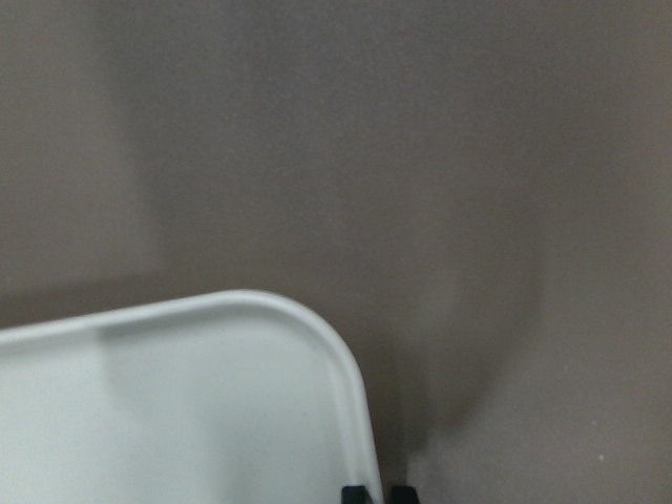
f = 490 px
I need the actual distance from the surface at (574, 395) to the surface at (594, 182), not the on-screen one. Answer in cm.
Roughly 6.7 centimetres
Please determine how far apart the surface at (18, 353) and the surface at (202, 87) are. Answer in cm.
Roughly 9.7 centimetres
Estimate the distance from the camera to the surface at (594, 182). Answer in cm.
Roughly 14.3 centimetres
Please report the distance between the lens and the surface at (401, 298). Answer in cm.
Roughly 14.9 centimetres
Report the depth value at the surface at (202, 87). Answer in cm.
Roughly 13.8 centimetres
